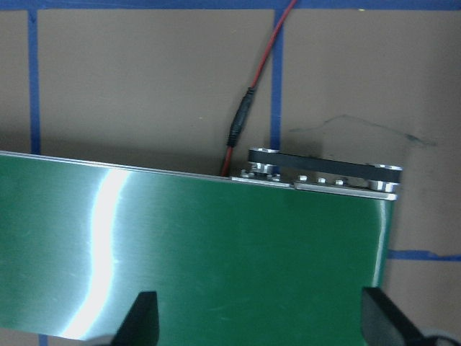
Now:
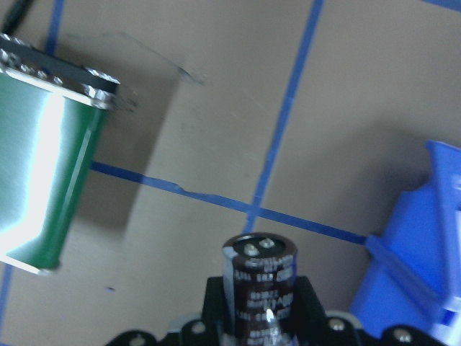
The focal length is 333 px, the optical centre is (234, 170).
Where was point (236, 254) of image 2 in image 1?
moved
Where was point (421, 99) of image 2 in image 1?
out of view
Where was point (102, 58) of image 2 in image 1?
[329, 144]
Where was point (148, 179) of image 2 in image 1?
[399, 253]
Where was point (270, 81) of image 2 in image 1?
out of view
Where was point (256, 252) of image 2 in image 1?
out of view
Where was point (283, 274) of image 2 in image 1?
moved
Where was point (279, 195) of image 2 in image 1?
out of view
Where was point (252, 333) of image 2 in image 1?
out of view
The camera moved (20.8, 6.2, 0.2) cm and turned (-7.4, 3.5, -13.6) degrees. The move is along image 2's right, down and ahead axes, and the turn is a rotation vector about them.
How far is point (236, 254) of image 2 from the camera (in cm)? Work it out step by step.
Match in image 1: it moved, so can't triangulate
Estimated depth ≈ 12.4 cm
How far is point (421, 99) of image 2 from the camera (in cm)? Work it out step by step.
Match in image 1: out of view, so can't triangulate
Estimated depth ≈ 31.7 cm
